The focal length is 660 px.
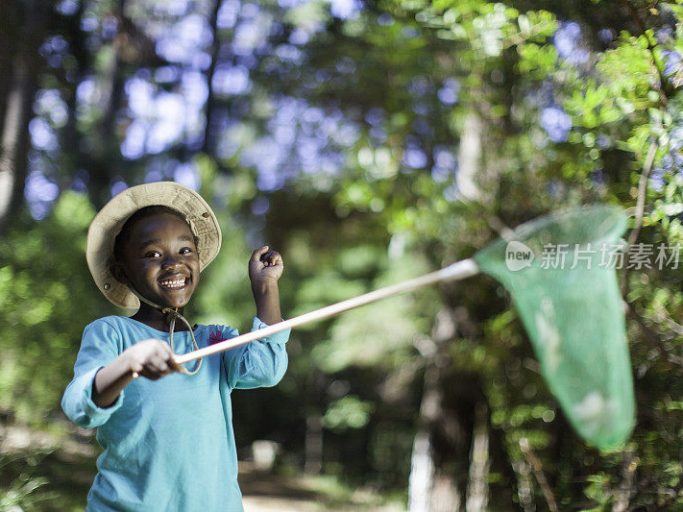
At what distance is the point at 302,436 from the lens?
28.9ft

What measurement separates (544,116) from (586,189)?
73 cm

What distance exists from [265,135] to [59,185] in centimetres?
273

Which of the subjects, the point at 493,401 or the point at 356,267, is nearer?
the point at 493,401

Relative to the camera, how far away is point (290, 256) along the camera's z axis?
26.7 feet

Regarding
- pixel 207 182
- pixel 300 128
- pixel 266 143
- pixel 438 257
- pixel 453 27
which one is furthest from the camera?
pixel 266 143

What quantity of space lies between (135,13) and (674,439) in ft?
26.2

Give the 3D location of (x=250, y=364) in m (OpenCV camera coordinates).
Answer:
(-0.22, 0.26, 1.56)

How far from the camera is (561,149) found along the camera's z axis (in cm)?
320

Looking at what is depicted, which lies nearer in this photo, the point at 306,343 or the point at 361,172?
the point at 361,172

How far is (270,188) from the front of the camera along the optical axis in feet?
24.7

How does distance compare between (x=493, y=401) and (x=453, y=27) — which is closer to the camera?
(x=453, y=27)

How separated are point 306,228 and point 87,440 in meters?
3.70

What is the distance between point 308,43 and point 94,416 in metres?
5.49

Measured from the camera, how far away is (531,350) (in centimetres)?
371

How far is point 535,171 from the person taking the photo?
12.2 ft

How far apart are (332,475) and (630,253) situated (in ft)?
21.4

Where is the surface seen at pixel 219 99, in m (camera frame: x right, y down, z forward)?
(-1.76, -2.26, 9.46)

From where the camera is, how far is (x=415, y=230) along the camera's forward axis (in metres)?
3.83

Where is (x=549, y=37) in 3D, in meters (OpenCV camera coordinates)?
(1.08, -1.13, 3.42)

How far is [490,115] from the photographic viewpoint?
403 centimetres

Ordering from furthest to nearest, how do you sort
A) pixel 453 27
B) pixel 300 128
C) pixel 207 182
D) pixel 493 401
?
pixel 300 128 > pixel 207 182 > pixel 493 401 > pixel 453 27

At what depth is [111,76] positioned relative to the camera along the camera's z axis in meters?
9.74
